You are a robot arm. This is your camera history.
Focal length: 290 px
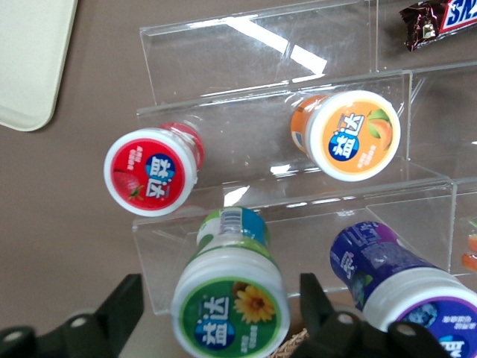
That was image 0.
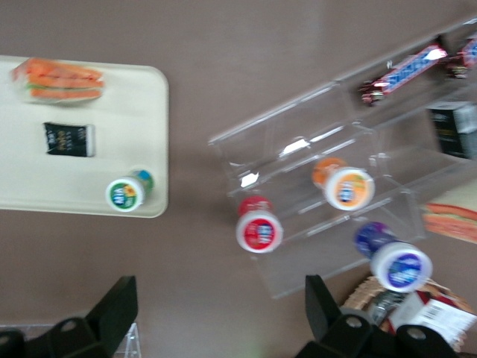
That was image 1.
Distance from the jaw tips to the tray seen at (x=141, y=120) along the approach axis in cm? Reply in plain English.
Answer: I'd say 36 cm.
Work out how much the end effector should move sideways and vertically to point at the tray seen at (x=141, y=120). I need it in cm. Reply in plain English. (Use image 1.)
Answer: 17 cm left and 11 cm up, roughly.
